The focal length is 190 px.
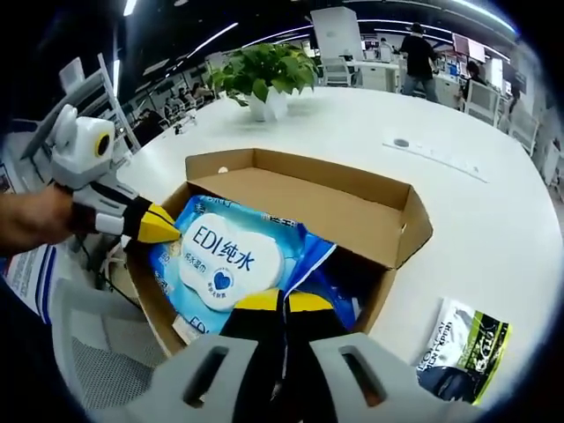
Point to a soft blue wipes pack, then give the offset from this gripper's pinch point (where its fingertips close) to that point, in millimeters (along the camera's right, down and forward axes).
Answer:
(225, 251), offset (-60, -19, 22)

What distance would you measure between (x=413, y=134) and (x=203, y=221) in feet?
1.731

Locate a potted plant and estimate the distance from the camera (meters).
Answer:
(264, 70), 0.456 meters

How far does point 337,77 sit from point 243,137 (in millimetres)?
2990

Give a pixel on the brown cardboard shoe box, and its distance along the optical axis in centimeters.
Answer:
(352, 189), 26.6 centimeters

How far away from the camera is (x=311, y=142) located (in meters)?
0.439

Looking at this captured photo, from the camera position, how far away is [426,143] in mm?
345

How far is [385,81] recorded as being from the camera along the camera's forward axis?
2.013 metres

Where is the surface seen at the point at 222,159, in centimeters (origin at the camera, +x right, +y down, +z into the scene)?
(-10.8, -8.9, 31.4)

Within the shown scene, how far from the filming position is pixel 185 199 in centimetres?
26.7

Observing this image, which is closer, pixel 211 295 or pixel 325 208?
pixel 211 295

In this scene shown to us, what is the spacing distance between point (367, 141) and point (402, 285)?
34.2 cm

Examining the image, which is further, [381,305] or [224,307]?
[224,307]

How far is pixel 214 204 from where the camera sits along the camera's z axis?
7.22 inches

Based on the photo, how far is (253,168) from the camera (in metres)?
0.363

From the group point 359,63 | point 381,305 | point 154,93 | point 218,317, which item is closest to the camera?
point 381,305

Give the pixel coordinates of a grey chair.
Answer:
[97, 352]

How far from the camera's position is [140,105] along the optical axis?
4.092 meters

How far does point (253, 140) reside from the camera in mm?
527

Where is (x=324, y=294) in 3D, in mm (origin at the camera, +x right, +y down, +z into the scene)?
(30, 61, 119)

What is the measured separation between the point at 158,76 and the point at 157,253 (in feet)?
23.363
